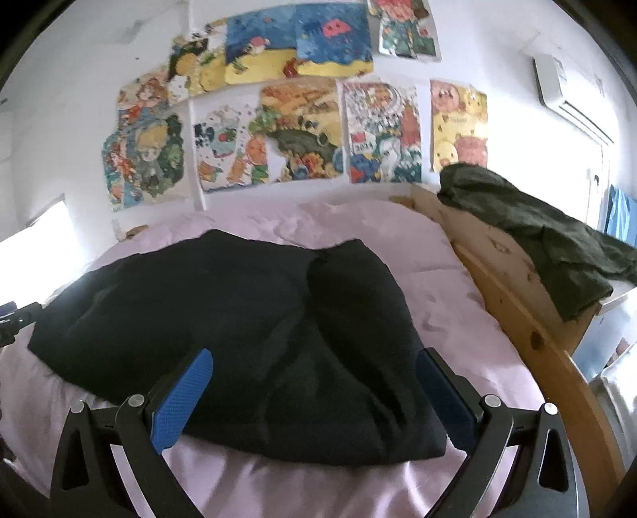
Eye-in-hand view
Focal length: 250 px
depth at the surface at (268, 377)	14.1 cm
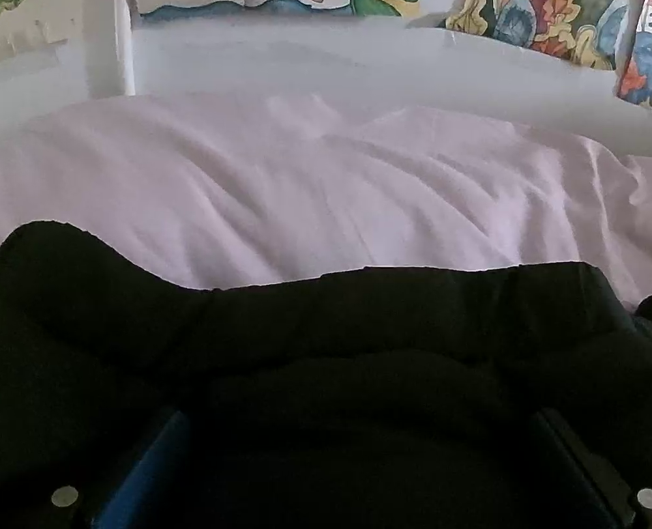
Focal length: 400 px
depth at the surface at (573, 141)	31.9 cm
